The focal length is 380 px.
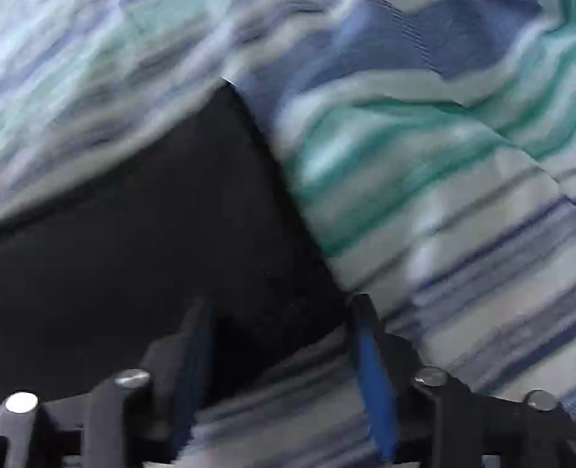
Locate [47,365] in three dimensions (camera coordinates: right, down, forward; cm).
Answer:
(-11.2, 6.4, 14.5)

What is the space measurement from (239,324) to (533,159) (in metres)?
0.140

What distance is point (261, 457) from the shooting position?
0.380ft

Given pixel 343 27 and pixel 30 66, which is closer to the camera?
pixel 343 27

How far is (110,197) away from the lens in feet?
0.582

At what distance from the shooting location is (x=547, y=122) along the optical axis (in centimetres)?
14.7

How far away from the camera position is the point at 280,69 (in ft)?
0.609

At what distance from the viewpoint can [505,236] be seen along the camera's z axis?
125 mm

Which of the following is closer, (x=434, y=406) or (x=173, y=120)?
(x=434, y=406)

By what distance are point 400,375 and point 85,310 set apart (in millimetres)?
138

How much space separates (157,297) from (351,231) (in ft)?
0.267

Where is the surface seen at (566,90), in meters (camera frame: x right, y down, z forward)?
(0.134, -0.065, 0.136)

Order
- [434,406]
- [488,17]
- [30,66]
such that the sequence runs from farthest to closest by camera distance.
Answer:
[30,66] → [488,17] → [434,406]

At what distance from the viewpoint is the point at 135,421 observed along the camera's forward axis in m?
0.065

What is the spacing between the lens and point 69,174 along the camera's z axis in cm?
20.1

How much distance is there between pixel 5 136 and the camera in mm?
242

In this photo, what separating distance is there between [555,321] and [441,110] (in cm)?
10.0

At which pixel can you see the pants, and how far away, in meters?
(86, 265), 0.163 meters
